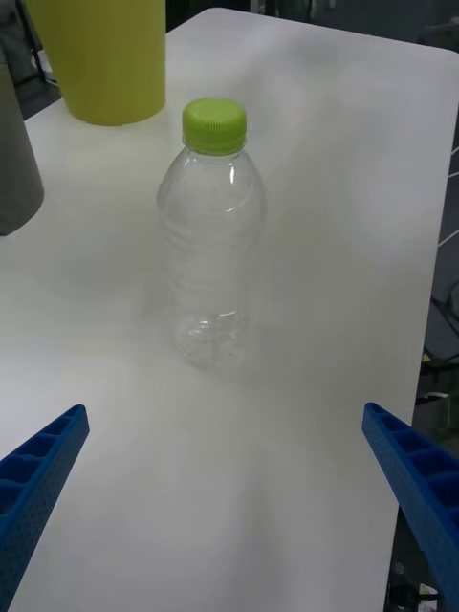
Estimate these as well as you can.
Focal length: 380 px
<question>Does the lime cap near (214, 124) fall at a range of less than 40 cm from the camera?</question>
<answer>Yes.</answer>
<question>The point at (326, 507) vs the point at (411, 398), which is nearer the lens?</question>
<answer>point at (326, 507)</answer>
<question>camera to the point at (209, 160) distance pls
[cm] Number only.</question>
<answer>18.2</answer>
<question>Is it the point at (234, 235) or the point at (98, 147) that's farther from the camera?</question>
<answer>point at (98, 147)</answer>
